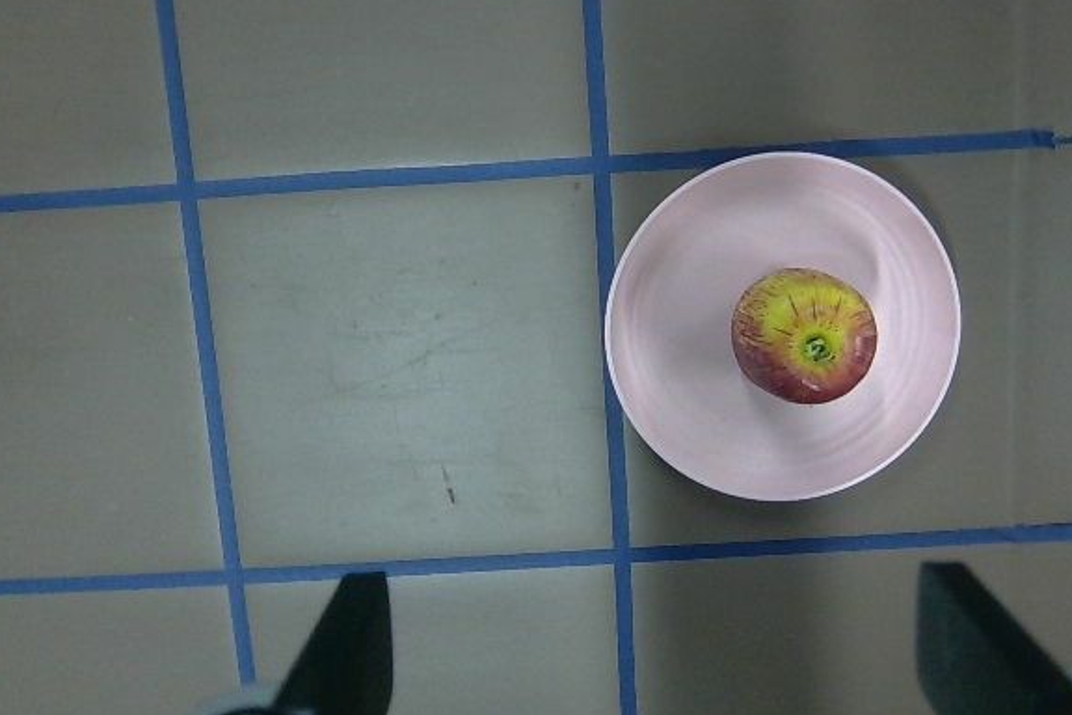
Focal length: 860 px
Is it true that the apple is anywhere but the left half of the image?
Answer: Yes
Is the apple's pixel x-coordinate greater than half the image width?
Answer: Yes
